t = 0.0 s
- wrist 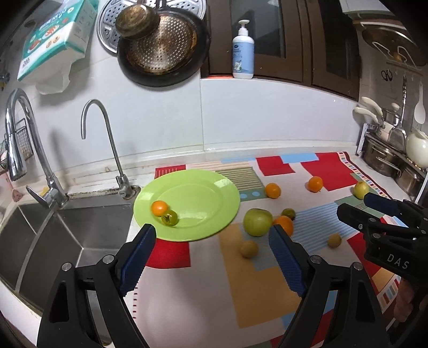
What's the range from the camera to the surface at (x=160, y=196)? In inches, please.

14.2 inches

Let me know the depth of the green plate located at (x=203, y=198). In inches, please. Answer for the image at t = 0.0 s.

13.9 inches

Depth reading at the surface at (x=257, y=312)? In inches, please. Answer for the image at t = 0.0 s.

6.1 inches

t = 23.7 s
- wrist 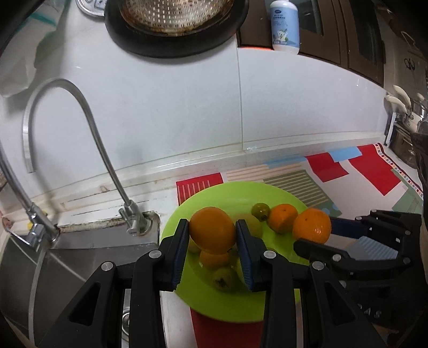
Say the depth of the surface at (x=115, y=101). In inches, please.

8.7 inches

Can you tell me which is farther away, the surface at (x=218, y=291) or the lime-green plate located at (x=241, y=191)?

the lime-green plate located at (x=241, y=191)

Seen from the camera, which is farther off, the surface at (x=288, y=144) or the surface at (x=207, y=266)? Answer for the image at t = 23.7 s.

the surface at (x=288, y=144)

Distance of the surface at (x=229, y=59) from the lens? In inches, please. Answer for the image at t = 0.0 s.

15.3 inches

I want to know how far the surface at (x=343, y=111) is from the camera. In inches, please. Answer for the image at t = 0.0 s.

17.8 inches

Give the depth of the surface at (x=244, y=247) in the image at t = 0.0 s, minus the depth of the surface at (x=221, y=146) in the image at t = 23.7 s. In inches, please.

-3.4 inches

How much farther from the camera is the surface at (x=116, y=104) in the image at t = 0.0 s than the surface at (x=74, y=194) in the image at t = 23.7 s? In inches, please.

2.4 inches

